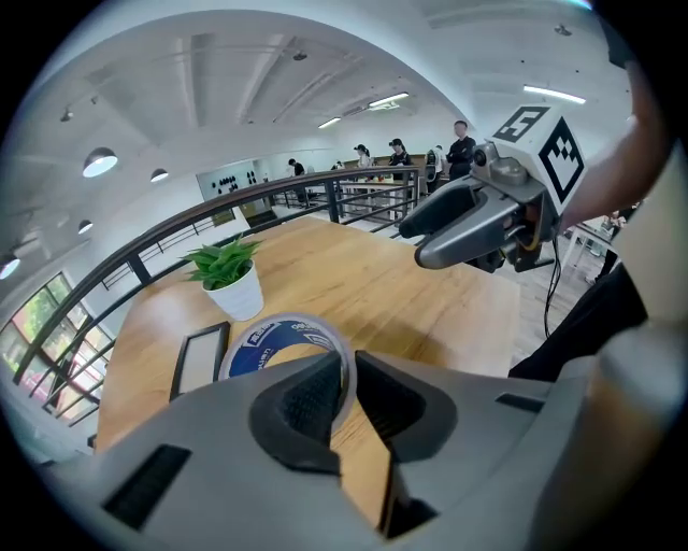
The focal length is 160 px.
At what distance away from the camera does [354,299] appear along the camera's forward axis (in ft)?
1.057

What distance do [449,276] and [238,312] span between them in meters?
0.470

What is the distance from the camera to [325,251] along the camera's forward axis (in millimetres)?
512

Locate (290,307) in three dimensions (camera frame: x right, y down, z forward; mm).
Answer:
(-112, 72, 321)

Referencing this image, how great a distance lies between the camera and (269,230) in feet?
2.538

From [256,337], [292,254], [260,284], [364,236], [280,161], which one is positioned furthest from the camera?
[280,161]

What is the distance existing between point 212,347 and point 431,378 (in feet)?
1.120

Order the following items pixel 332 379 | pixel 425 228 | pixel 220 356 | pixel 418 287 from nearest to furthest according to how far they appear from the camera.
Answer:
pixel 332 379, pixel 425 228, pixel 220 356, pixel 418 287

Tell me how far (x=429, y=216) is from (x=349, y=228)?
1.664ft

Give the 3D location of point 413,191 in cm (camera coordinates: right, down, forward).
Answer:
(84.2, -100.6, 179.8)

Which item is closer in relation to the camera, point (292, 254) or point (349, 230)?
point (292, 254)

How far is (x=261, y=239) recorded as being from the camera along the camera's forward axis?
0.685 meters

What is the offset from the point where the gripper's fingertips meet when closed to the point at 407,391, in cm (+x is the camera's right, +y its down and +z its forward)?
(2.1, 0.1, -4.8)

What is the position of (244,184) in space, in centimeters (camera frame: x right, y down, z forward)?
(-336.0, -294.1, 453.8)

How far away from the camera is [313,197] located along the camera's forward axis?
394.5 cm

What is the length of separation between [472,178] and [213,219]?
20.729 ft

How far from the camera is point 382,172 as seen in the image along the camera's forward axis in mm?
1324

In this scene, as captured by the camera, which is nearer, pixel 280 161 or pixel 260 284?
pixel 260 284

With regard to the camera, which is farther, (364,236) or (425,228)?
(364,236)

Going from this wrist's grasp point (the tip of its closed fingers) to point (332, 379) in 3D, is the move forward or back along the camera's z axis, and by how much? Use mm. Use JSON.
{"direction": "back", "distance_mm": 20}

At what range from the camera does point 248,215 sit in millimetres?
4988

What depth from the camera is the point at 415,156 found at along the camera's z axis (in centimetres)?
389.9

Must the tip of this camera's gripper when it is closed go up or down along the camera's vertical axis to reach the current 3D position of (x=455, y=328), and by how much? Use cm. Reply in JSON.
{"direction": "down", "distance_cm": 4.2}

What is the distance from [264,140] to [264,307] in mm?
6218

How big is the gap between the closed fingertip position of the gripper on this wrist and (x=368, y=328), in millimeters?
161

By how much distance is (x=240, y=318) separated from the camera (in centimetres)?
28.5

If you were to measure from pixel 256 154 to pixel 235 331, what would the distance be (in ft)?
20.127
